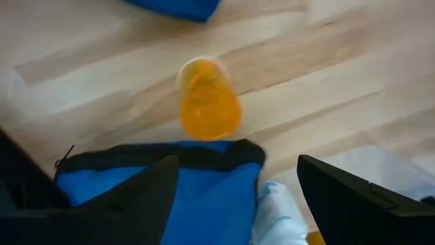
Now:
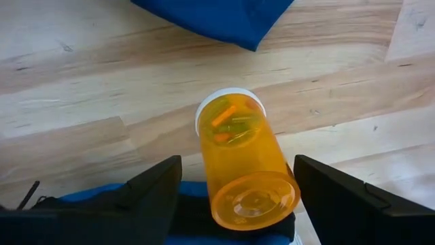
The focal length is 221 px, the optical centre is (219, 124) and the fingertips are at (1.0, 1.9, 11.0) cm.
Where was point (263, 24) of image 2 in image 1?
[210, 5]
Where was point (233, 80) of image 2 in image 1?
[200, 51]
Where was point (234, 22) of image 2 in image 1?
[186, 3]
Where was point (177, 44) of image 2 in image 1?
[156, 29]
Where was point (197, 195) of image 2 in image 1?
[188, 146]
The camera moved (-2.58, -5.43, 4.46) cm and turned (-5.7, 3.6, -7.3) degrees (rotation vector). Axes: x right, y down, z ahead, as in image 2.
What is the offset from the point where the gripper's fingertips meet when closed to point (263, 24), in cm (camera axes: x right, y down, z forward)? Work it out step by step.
In image 1: (210, 5)
Lens distortion: small
Corrected for the turn = (210, 5) rotated by (5.7, -3.6, 7.3) degrees = (213, -26)
Disparity in x = 213 - 263 = -50 px
Pixels from centre = 213 - 219 = -6 px
Depth = (focal length * move right - pixels from centre * move ahead) / disparity = (221 * (-2.58) - (-6) * 4.46) / (-50) = (-570.18 - (-26.76)) / (-50) = -543.42 / (-50) = 10.9 cm
Right of the camera = (x - centre x) * depth / focal length = (263 - 219) * 10.9 / 221 = 2.2 cm
Down from the camera = (y - centre y) * depth / focal length = (24 - 124) * 10.9 / 221 = -4.9 cm
From the fingertips = (right, down, depth) - fingertips = (2.2, -4.9, 10.9) - (1.0, 1.9, 11.0) = (1.2, -6.8, -0.1) cm
Would the fingertips close on that exact spot? no
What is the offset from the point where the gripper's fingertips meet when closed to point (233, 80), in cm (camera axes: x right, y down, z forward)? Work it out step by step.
In image 1: (200, 51)
Lens distortion: small
Corrected for the turn = (200, 51) rotated by (5.7, -3.6, 7.3) degrees = (196, 22)
Disparity in y = 22 - 80 = -58 px
Pixels from centre = 22 - 124 = -102 px
Depth = (focal length * move down - pixels from centre * move ahead) / disparity = (221 * (-5.43) - (-102) * 4.46) / (-58) = (-1200.03 - (-454.92)) / (-58) = -745.11 / (-58) = 12.8 cm
Right of the camera = (x - centre x) * depth / focal length = (233 - 219) * 12.8 / 221 = 0.8 cm
Down from the camera = (y - centre y) * depth / focal length = (80 - 124) * 12.8 / 221 = -2.5 cm
From the fingertips = (right, down, depth) - fingertips = (0.8, -2.5, 12.8) - (1.0, 1.9, 11.0) = (-0.2, -4.4, 1.8) cm
Would the fingertips close on that exact spot? no
